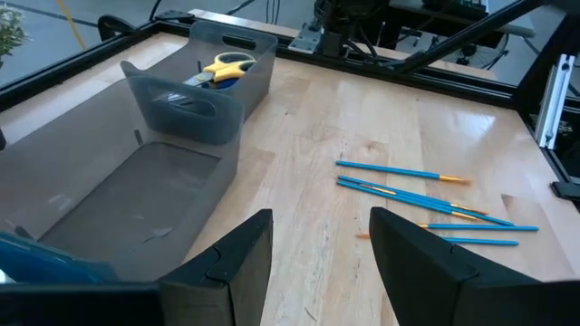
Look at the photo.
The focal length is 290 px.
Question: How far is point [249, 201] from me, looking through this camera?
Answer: The estimated depth of point [249, 201] from the camera is 30.9 centimetres.

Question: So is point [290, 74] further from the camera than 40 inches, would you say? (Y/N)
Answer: N.

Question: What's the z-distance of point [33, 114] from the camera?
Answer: The estimated depth of point [33, 114] from the camera is 37.3 centimetres.

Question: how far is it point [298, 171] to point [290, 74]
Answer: The real-world distance between point [298, 171] and point [290, 74] is approximately 25.3 centimetres.

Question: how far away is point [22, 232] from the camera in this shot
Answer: The camera sees point [22, 232] at a depth of 23.8 centimetres.

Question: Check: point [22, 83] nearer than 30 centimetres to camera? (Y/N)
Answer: N.

